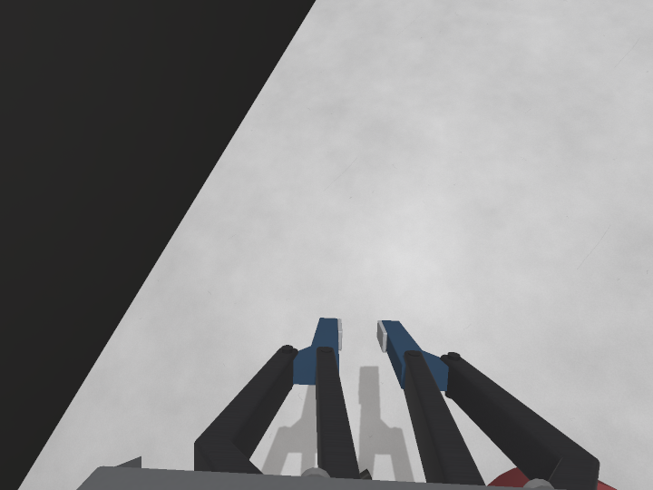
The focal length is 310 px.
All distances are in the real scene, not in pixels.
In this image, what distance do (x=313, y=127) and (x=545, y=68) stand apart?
21.9cm

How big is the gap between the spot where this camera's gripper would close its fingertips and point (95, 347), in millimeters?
470

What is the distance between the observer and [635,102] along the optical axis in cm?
25.7

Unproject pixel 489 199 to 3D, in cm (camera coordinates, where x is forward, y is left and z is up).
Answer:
(24.4, -12.9, 3.6)

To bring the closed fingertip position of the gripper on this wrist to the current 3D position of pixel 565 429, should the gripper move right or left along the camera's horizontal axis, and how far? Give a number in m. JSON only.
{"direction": "right", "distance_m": 0.127}

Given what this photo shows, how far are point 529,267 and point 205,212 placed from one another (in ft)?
0.869

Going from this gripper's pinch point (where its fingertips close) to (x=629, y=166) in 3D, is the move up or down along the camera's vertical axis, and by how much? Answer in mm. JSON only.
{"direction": "up", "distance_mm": 105}

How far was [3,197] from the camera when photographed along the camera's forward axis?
0.978 ft

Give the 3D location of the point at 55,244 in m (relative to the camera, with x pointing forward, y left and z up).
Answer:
(0.356, 0.313, 0.001)

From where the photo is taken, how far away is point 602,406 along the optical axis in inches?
7.36

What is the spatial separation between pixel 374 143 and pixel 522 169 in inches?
4.85

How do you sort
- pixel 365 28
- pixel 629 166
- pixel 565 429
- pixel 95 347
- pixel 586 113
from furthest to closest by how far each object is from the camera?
pixel 95 347
pixel 365 28
pixel 586 113
pixel 629 166
pixel 565 429

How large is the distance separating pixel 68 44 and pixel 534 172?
0.450 m

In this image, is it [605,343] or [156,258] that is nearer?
[605,343]

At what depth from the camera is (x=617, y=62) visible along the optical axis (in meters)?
0.273

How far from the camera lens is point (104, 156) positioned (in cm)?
37.4

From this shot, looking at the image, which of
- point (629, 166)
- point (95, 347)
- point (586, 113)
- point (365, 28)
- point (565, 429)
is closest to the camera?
point (565, 429)

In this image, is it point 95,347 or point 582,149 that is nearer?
point 582,149

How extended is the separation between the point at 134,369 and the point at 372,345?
0.181 meters

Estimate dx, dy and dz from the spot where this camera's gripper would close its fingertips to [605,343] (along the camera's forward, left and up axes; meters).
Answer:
(0.034, -0.162, -0.019)

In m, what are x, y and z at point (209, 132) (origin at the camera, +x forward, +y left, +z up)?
(0.522, 0.197, 0.191)

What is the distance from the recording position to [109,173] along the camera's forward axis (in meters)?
0.386

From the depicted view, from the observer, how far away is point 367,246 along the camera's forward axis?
0.802 feet

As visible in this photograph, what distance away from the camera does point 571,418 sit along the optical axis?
18.7 cm

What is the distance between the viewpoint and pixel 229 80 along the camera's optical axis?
52.5 centimetres

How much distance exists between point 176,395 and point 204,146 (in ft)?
1.368

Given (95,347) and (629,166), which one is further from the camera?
(95,347)
